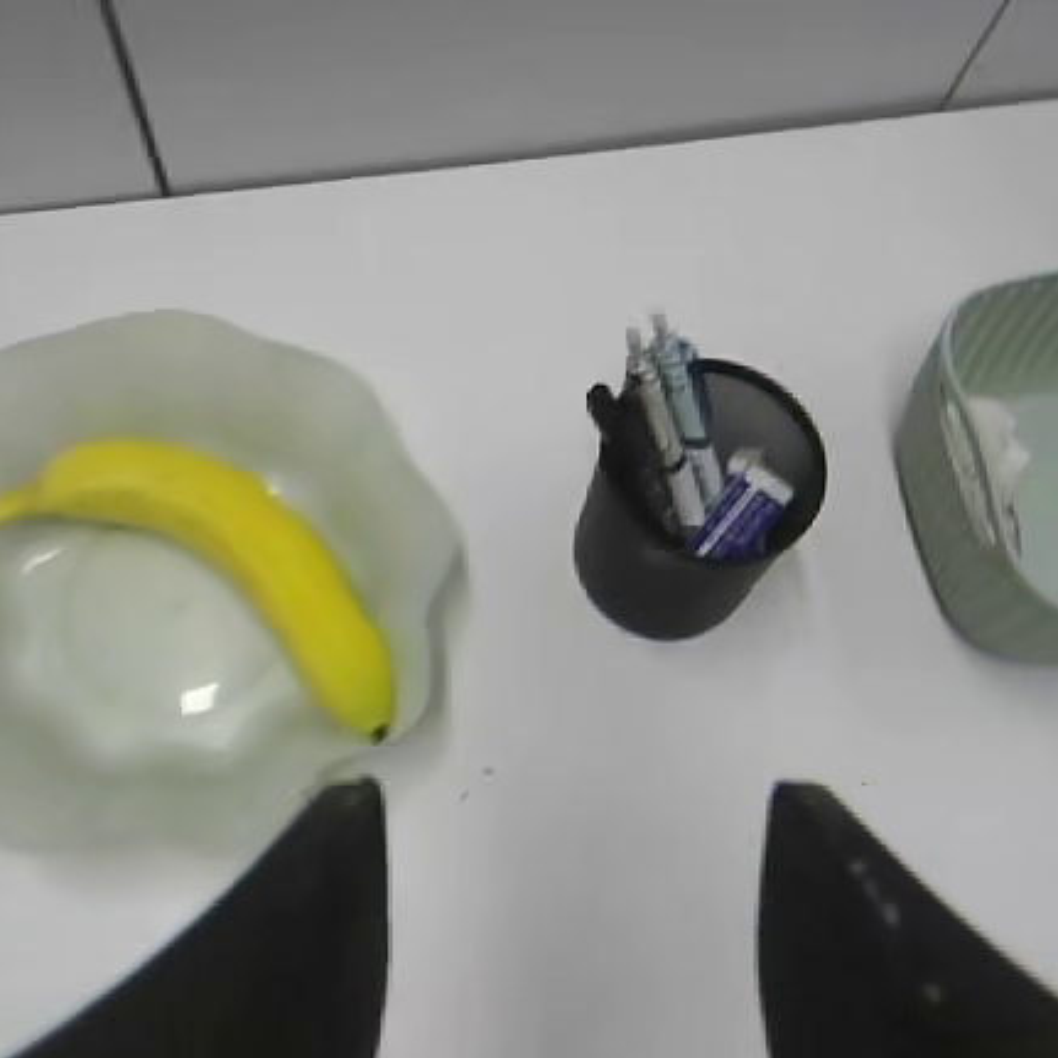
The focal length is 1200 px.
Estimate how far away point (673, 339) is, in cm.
43.7
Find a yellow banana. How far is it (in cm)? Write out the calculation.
Location: (229, 553)
Endpoints: (50, 462), (389, 651)
Apparent size = sqrt((389 - 50)**2 + (651 - 462)**2) = 388 px
Actual size ~ 16.0 cm
Distance from the camera = focal length * actual size / apparent size = 1200 * 16.0 / 388 = 49.5 cm
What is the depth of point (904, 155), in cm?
61.5
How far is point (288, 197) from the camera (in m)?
0.571
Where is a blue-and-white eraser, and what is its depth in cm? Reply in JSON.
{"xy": [742, 509], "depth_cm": 44.6}
